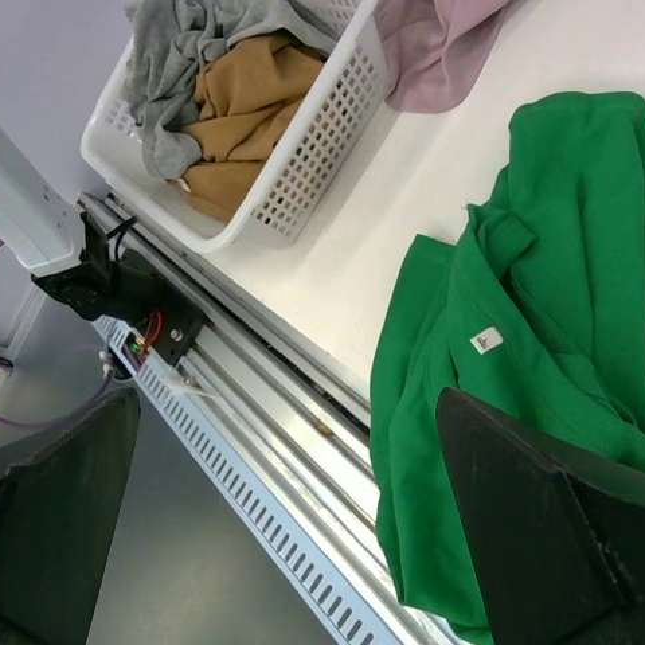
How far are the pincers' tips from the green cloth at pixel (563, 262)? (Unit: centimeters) Approx. 26.5cm
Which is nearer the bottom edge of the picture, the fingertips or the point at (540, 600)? The point at (540, 600)
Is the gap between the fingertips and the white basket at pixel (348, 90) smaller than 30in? Yep
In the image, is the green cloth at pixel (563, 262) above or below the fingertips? Above
